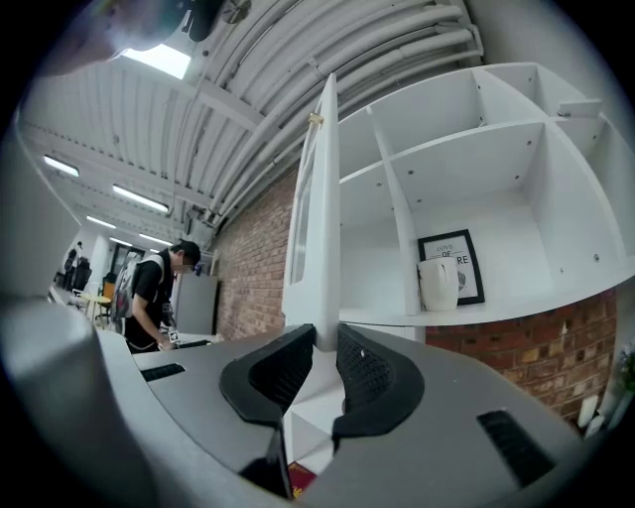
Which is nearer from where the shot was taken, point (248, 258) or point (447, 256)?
point (447, 256)

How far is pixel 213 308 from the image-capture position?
1.750 m

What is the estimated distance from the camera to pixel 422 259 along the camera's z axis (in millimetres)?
387

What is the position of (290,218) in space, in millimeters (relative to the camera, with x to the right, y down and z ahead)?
(-232, -242, 1063)

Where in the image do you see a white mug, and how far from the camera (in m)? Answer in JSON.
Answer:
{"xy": [437, 282], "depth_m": 0.214}

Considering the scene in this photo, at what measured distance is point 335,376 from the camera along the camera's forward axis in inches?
16.43

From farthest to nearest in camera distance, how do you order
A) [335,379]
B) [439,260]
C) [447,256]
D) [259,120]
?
[259,120] > [335,379] > [447,256] > [439,260]

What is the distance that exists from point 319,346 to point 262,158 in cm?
157.8

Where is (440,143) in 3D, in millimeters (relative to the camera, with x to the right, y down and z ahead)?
(233, -215, 211)

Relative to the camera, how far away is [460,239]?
12.87 inches

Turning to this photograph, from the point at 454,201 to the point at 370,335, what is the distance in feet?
1.634

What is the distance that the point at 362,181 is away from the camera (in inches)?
13.61

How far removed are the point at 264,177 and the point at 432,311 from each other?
5.818 feet

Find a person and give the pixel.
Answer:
[153,293]

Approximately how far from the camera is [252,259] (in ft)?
4.369

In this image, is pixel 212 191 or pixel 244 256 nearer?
pixel 244 256

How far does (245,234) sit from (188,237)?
3.369 meters

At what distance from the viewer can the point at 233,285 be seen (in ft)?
5.036

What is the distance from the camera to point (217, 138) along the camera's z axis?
131.4 centimetres
